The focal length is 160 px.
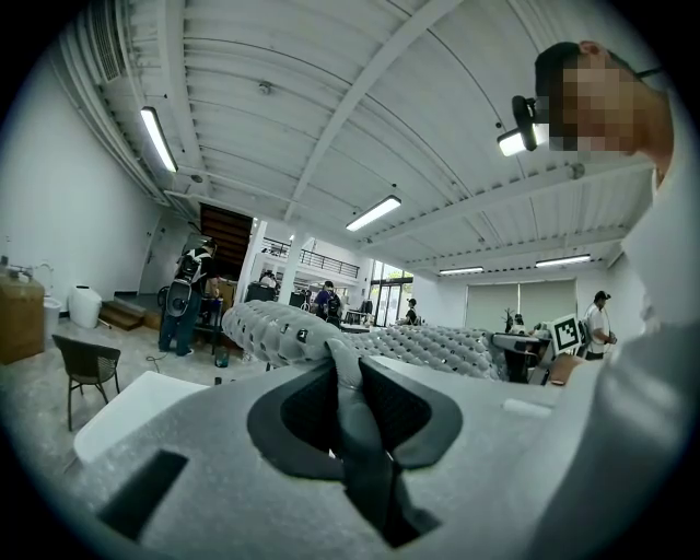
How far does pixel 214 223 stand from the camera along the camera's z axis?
3.170 meters

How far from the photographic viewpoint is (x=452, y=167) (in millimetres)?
1527

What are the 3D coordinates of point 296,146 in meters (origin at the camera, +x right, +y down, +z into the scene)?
(-0.630, -1.551, 1.598)

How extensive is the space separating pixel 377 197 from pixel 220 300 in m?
3.150

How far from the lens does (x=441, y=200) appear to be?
83.70 inches

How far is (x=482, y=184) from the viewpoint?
5.214 feet

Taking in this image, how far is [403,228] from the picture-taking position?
2934 mm

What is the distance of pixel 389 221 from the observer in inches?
118.04

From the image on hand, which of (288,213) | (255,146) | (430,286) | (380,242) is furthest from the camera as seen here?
(430,286)

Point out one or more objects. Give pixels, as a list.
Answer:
- mat (357,421)

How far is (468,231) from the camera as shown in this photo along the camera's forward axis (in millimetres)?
2626

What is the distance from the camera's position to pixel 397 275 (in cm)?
527.3

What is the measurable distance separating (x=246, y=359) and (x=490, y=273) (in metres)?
6.502

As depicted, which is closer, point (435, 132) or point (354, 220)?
point (435, 132)

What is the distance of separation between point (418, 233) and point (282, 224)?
283.3cm

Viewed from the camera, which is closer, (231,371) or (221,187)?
(231,371)

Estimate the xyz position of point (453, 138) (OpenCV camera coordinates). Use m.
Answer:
(1.012, -1.365, 1.173)

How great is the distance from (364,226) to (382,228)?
0.368m
